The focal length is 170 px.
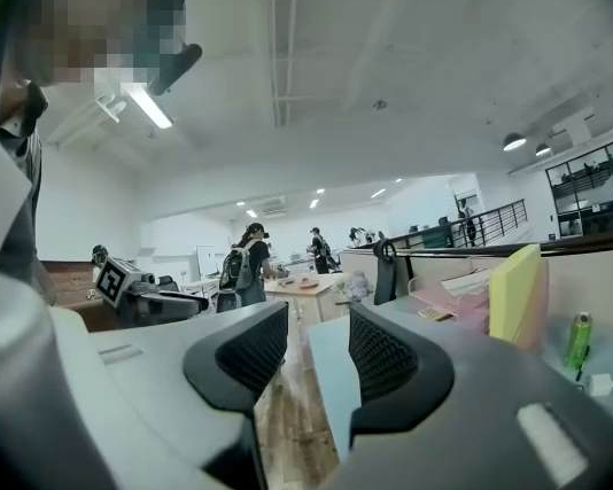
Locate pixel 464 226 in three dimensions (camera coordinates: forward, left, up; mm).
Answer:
(3556, -4175, 346)

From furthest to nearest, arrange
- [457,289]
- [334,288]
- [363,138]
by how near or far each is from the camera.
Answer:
[363,138]
[334,288]
[457,289]

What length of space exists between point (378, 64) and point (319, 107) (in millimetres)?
1281

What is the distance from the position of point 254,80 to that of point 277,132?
1.09 metres

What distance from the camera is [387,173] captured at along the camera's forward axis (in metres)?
2.93

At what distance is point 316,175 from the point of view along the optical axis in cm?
285.0

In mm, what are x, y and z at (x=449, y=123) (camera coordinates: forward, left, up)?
(2842, -3594, 2937)

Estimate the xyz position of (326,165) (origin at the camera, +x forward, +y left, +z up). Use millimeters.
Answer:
(2848, -352, 1406)

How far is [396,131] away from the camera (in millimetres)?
2831

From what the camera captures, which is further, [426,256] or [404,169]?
[404,169]

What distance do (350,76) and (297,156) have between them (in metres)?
1.61

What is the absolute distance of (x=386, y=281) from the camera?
1168 millimetres

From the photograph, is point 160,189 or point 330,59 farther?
point 160,189

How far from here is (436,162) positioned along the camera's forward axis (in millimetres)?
2988

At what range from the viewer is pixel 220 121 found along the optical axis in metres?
2.36

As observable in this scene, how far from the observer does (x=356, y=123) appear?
9.164 feet

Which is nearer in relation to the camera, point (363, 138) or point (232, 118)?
point (232, 118)

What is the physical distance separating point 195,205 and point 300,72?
2.71 metres

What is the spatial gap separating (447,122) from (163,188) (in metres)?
6.51

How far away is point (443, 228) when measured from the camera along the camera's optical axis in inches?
126.35

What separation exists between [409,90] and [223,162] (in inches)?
144.90

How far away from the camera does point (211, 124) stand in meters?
2.38

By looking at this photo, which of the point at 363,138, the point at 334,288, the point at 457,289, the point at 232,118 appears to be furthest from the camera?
the point at 363,138
